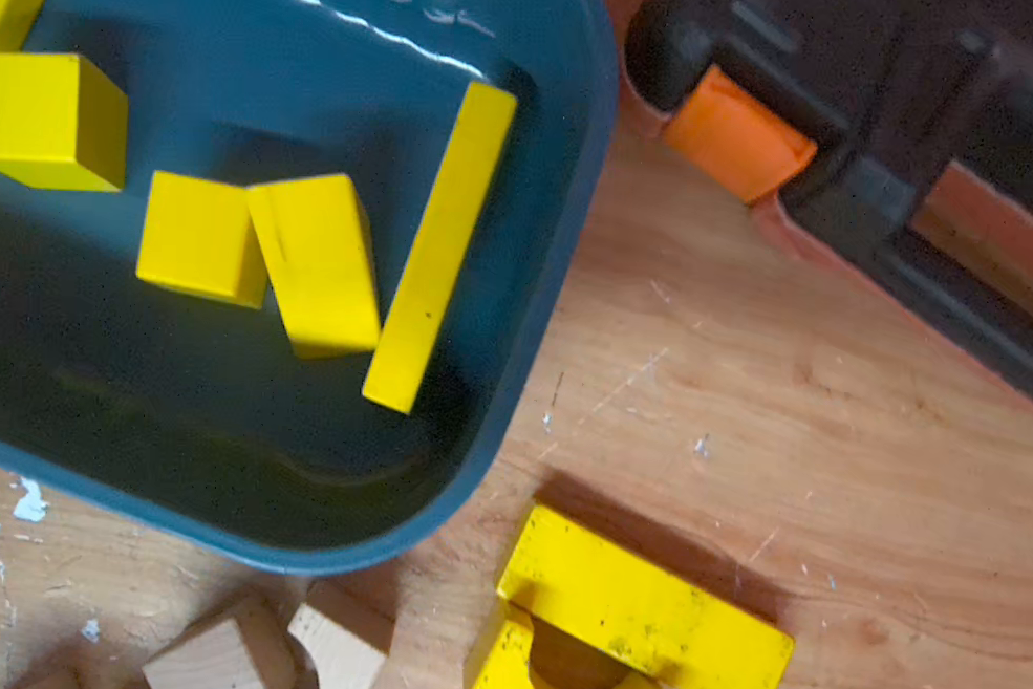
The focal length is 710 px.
Can u tell how long the paler yellow block seen at (685,638) is
Measure in m.
0.090 metres
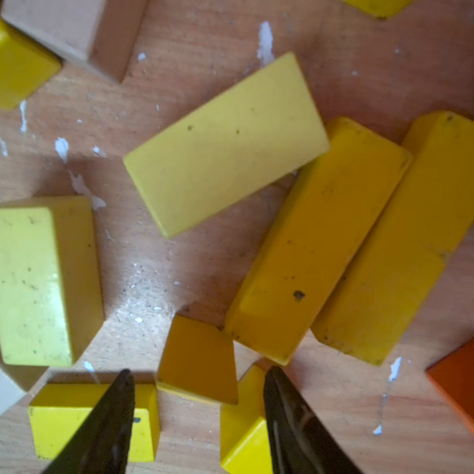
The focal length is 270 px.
Can u tell how long the yellow block seen at (256,132) is
Measure in m.
0.059 metres
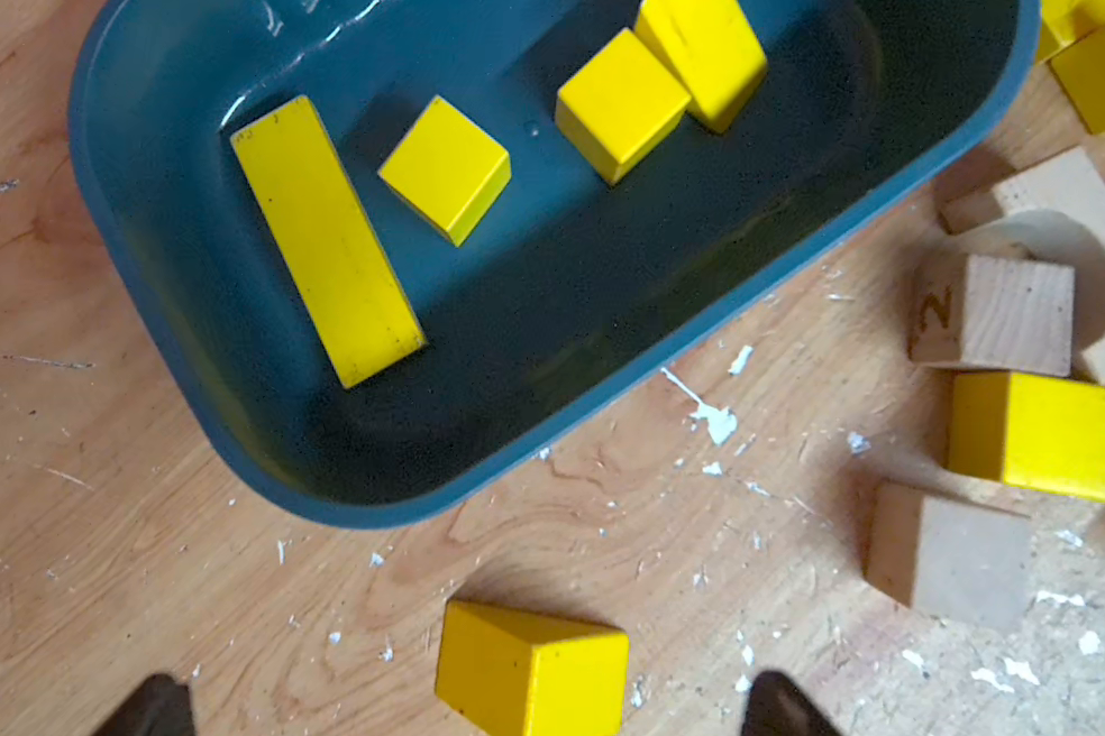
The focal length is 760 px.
Can u tell how long the yellow bar seen at (355,302) is
Measure in m.
0.088 metres
